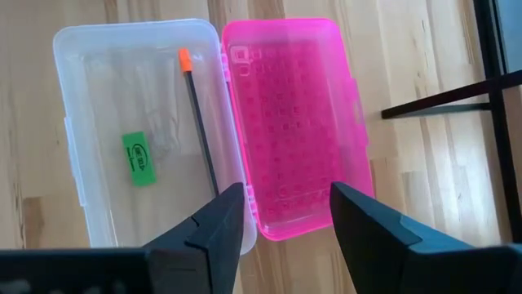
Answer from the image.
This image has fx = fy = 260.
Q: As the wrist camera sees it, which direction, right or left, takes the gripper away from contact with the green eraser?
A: right
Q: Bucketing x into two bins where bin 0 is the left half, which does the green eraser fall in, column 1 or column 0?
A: column 0
